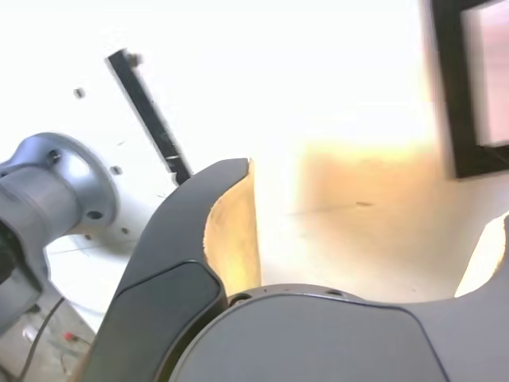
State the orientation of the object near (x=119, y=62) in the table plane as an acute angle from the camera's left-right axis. 66 deg
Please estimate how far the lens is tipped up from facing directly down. 36 deg
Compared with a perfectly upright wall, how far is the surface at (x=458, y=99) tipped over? 90 deg
